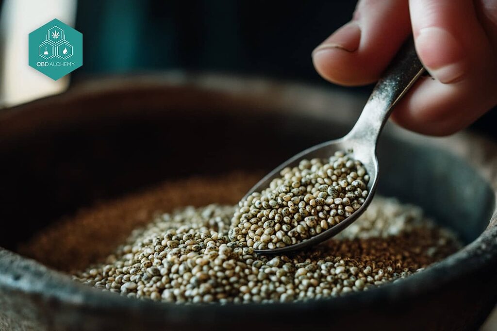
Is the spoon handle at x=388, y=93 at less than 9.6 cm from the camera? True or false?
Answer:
False.
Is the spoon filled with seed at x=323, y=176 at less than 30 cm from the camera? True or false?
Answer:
True.
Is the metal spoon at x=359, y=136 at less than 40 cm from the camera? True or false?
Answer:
True.
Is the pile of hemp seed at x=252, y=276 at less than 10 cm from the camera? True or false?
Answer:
False.
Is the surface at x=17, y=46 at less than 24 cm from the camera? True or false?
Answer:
False.
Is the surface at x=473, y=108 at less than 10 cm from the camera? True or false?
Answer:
False.
